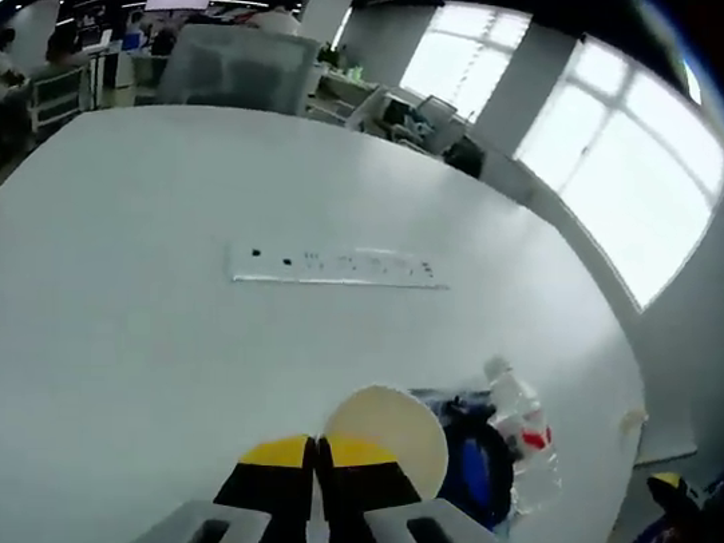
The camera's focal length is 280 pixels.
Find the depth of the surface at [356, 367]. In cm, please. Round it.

~24 cm.

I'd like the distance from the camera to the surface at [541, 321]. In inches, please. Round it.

~17 in.

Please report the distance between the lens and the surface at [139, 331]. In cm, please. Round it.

~18 cm.

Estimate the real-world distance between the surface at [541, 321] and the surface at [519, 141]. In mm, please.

~2448 mm.

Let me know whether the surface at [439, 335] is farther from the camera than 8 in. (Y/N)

Y.

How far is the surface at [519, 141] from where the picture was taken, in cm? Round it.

~214 cm.

